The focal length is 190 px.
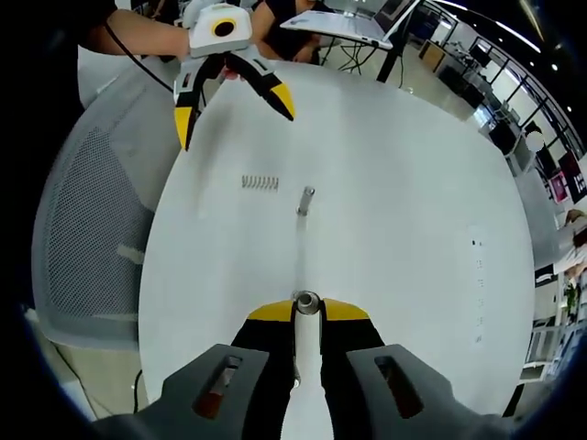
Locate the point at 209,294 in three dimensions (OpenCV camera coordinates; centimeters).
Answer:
(-11.0, 9.4, 20.2)

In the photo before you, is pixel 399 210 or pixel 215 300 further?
pixel 399 210

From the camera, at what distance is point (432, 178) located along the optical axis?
1.077 ft

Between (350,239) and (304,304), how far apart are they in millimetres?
152

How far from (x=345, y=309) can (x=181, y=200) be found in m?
0.255

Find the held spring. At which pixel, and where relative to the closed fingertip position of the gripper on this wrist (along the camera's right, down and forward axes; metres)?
(307, 301), offset (0.000, -0.004, -0.002)

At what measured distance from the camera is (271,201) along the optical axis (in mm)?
259

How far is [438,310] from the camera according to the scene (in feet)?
0.751

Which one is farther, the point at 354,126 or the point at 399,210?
the point at 354,126

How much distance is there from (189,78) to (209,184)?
0.152 m

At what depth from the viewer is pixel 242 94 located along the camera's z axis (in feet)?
1.119

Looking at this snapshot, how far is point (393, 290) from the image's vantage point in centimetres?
23.5

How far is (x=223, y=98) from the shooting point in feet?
1.088

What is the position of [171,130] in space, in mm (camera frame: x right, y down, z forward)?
(-229, -152, 261)

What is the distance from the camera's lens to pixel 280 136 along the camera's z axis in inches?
12.01

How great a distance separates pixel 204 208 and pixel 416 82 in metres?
3.615

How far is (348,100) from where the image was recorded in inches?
14.93

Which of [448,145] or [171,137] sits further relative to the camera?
[448,145]
